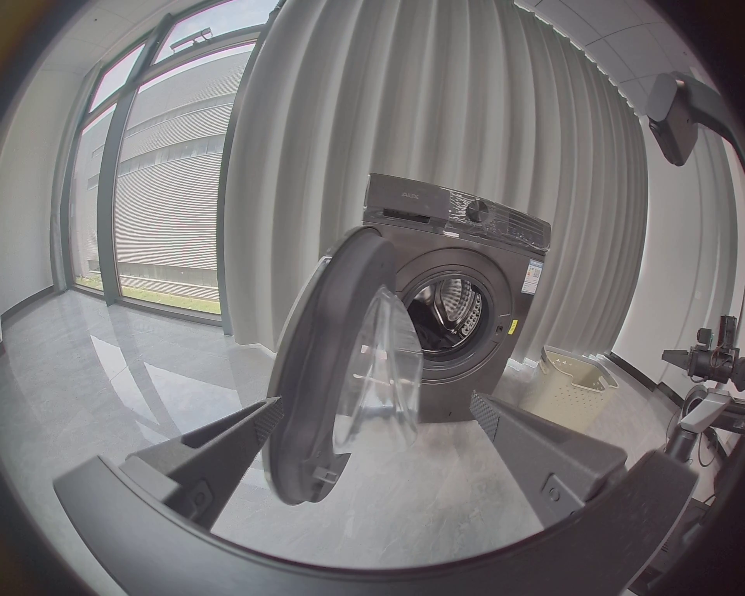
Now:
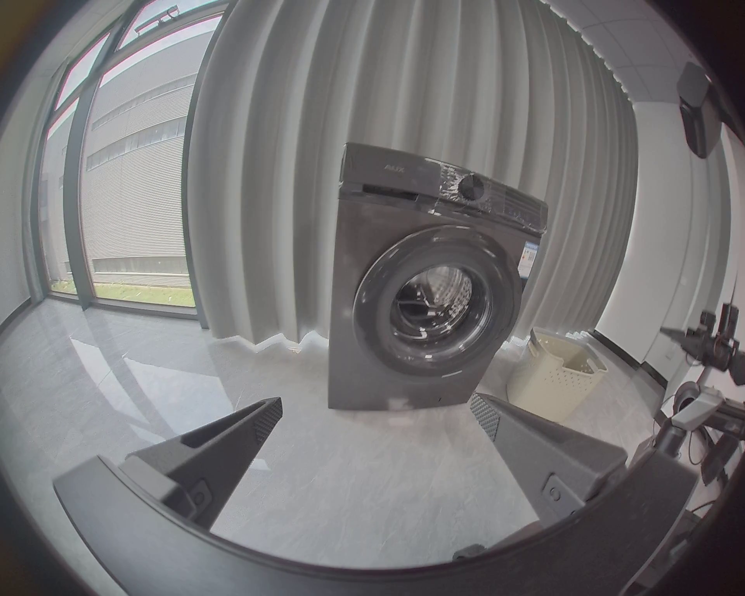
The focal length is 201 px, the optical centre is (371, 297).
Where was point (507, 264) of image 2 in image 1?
[513, 280]
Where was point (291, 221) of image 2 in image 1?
[317, 239]
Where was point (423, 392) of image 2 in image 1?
[433, 404]
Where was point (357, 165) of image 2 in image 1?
[378, 192]
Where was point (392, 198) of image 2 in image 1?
[408, 221]
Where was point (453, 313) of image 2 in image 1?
[465, 330]
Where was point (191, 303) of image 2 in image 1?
[216, 310]
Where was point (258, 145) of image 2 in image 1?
[289, 169]
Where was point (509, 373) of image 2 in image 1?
[521, 393]
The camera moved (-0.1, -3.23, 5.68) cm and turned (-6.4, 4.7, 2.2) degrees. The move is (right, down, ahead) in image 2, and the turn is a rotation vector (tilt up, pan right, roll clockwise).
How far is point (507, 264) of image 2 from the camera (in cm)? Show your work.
Match in image 1: (513, 280)
Lens distortion: too large to triangulate
Depth by eye ~ 50.1 cm
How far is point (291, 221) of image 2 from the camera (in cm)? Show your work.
Match in image 1: (317, 239)
Lens distortion: small
Corrected for the turn = (317, 239) rotated by (6.4, -4.7, -2.2) degrees = (293, 214)
Shift in y = 214 - 221 = -7 px, too small to triangulate
Depth by eye ~ 73.1 cm
